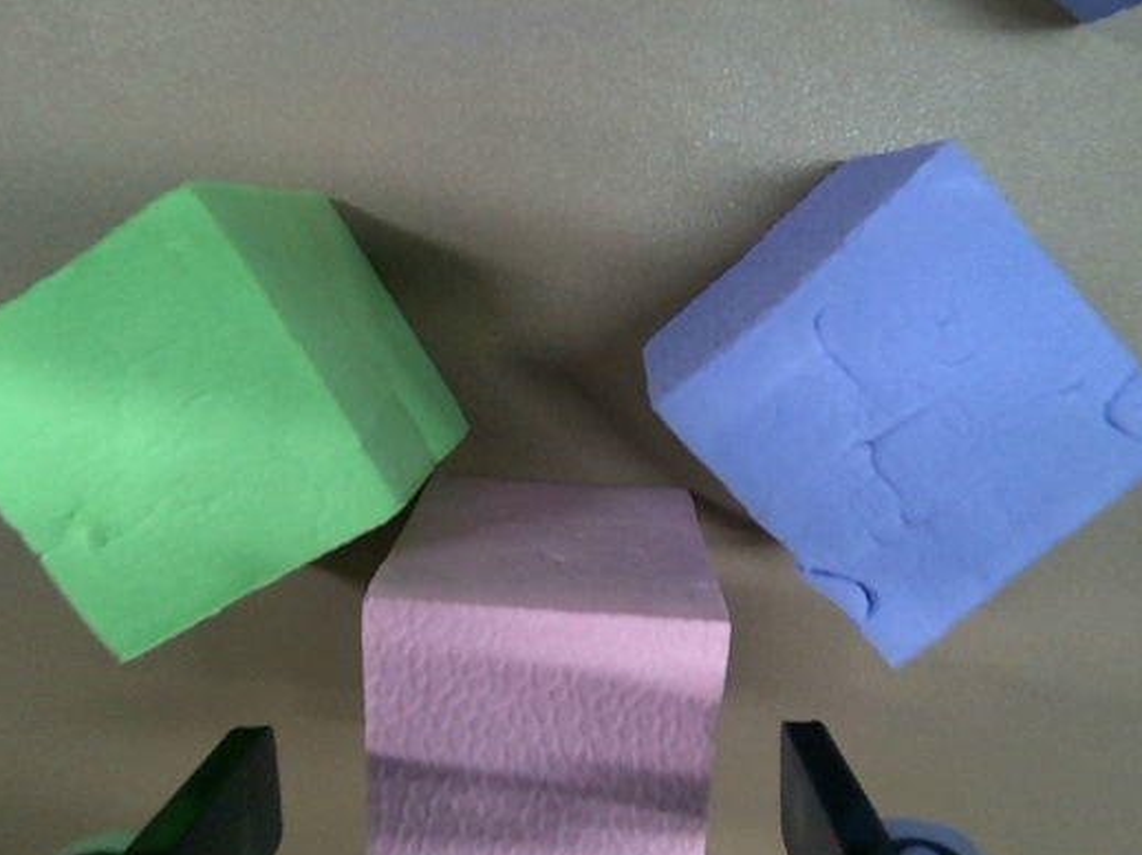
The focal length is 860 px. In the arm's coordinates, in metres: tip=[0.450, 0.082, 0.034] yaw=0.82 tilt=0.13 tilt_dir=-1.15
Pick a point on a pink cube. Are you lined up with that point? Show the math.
Pink cube: pixel (543, 666)
Where the gripper would land: (530, 734)
Offset right in the image ~ 0.004 m
Offset up in the image ~ 0.027 m
Image right, in the arm's axes = (cos(yaw), sin(yaw)) = (cos(0.82), sin(0.82)) = (0.682, 0.731)
Image up, in the arm's axes = (-sin(yaw), cos(yaw)) = (-0.731, 0.682)
Move = offset right * image right + offset up * image up = 0.004 * (0.682, 0.731) + 0.027 * (-0.731, 0.682) = (-0.017, 0.021) m
New position = tip + move = (0.450, 0.082) + (-0.017, 0.021) = (0.433, 0.103) m
Length of the move = sqrt((-0.017)**2 + 0.021**2) = 0.027 m
Lined up (within 0.02 m)? 0.027 >= 0.02, so no
